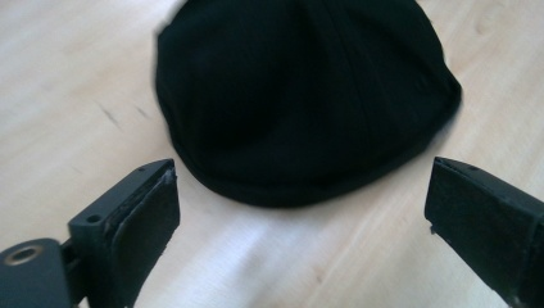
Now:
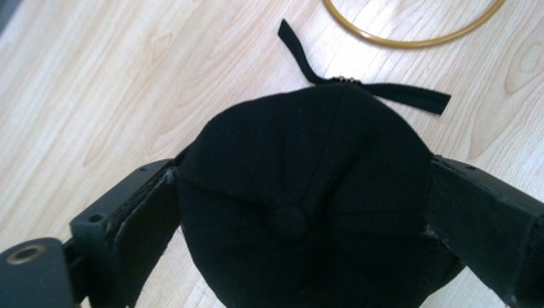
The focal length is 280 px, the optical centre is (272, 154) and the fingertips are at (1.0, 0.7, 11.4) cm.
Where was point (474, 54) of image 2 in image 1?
[448, 5]
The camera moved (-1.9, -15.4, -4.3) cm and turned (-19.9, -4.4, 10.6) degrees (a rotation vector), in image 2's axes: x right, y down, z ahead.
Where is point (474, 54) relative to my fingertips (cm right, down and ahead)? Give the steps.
Match in image 1: (448, 5)
Lens distortion: small
Without the rotation = (448, 5) rotated by (19.9, 4.4, -10.6) degrees = (496, -226)
Parallax in y = -226 - 54 = -280 px
Pixels from centre = -226 - 154 = -380 px
Depth = (focal length * move down - pixels from centre * move ahead) / parallax = (280 * (-15.4) - (-380) * (-4.3)) / (-280) = (-4312 - 1634) / (-280) = -5946 / (-280) = 21.2 cm
Right of the camera ~ 15.5 cm
Down from the camera ~ -7.7 cm
From the fingertips = (right, down, depth) - fingertips = (15.5, -7.7, 21.2) - (1.0, 0.7, 11.4) = (14.5, -8.4, 9.8) cm
Between the fingers? no
